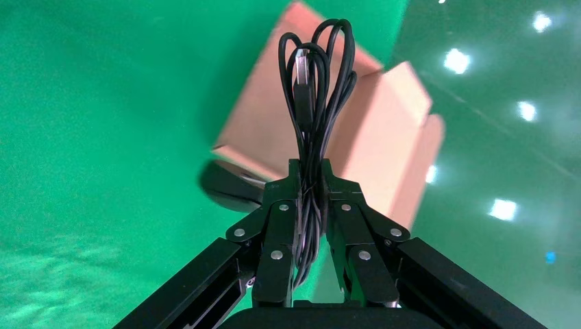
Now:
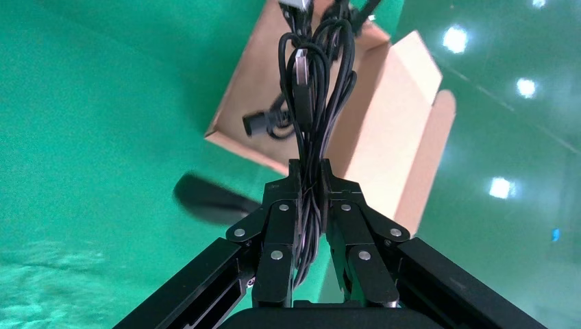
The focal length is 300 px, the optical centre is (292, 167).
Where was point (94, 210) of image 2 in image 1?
[112, 210]
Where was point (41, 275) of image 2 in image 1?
[63, 265]
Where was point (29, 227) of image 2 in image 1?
[57, 223]
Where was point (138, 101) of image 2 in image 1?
[156, 117]
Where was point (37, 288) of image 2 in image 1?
[59, 277]
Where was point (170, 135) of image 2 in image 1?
[182, 147]
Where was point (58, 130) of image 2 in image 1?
[86, 139]
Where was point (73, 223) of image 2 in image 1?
[93, 221]
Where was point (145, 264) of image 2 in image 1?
[153, 261]
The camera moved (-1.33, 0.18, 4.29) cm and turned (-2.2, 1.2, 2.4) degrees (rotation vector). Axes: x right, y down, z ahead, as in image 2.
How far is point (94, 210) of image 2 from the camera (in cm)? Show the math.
Match in image 1: (112, 210)
Lens distortion: small
Corrected for the turn = (112, 210) rotated by (2.2, -1.2, -2.4) degrees = (106, 206)
Parallax in x = 106 - 94 = 12 px
Pixels from centre = 106 - 292 = -186 px
Depth = (focal length * move right - pixels from centre * move ahead) / parallax = (300 * (-1.33) - (-186) * 4.29) / 12 = (-399 - (-797.94)) / 12 = 398.94 / 12 = 33.2 cm
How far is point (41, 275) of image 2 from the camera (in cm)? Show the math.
Match in image 1: (63, 265)
Lens distortion: small
Corrected for the turn = (63, 265) rotated by (2.2, -1.2, -2.4) degrees = (60, 263)
Parallax in x = 60 - 41 = 19 px
Pixels from centre = 60 - 292 = -232 px
Depth = (focal length * move right - pixels from centre * move ahead) / parallax = (300 * (-1.33) - (-232) * 4.29) / 19 = (-399 - (-995.28)) / 19 = 596.28 / 19 = 31.4 cm
